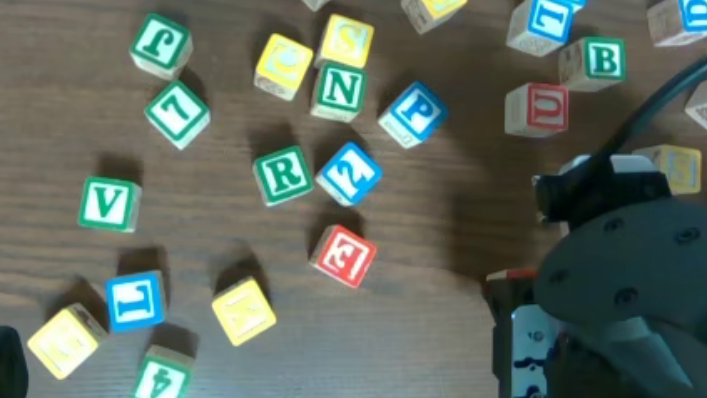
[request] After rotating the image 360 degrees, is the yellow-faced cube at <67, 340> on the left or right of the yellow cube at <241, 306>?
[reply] Left.
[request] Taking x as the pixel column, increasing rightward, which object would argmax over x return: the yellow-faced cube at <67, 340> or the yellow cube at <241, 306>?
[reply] The yellow cube.
